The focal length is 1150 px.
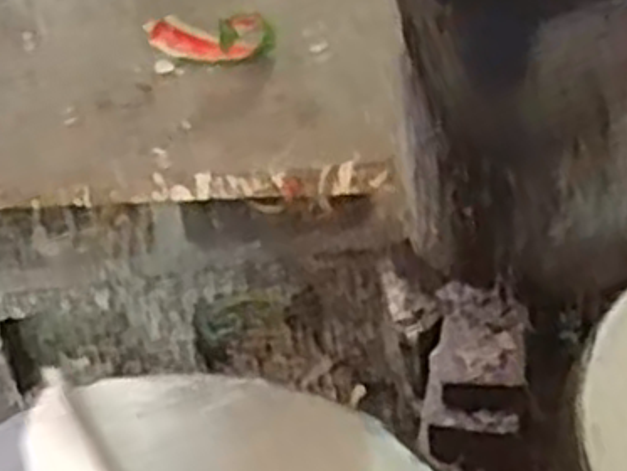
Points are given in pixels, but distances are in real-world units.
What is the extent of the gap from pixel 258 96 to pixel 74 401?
224 millimetres

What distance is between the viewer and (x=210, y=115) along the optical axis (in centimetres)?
73.0

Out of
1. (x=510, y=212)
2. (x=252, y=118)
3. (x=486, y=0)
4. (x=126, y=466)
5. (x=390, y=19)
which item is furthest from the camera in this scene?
(x=510, y=212)

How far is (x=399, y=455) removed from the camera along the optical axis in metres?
0.664

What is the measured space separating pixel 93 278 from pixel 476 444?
673mm

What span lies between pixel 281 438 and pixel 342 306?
12.92 inches

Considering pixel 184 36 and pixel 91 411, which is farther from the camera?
pixel 184 36

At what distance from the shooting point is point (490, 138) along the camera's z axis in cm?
129.6

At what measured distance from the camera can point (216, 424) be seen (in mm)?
679

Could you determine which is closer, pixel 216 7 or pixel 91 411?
pixel 91 411

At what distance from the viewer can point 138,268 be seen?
93.4 centimetres

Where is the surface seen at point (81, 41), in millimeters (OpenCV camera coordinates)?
(-164, -137, 813)

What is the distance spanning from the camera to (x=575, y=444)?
677 millimetres

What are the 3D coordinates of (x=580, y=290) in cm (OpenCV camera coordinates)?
(33.2, 6.8, 143.7)

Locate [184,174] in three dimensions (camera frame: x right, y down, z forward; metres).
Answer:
(-0.077, -0.037, 0.684)

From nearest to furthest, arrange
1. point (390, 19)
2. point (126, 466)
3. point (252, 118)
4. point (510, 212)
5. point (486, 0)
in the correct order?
point (126, 466) < point (252, 118) < point (390, 19) < point (486, 0) < point (510, 212)

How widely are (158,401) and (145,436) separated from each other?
0.030 m

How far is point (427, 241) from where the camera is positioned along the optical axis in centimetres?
150.3

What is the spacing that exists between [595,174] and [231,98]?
2.257 feet

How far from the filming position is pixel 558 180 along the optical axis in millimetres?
1330

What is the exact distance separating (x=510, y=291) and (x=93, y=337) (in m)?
0.578

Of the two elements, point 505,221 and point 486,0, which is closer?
point 486,0

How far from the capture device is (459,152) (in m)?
1.346
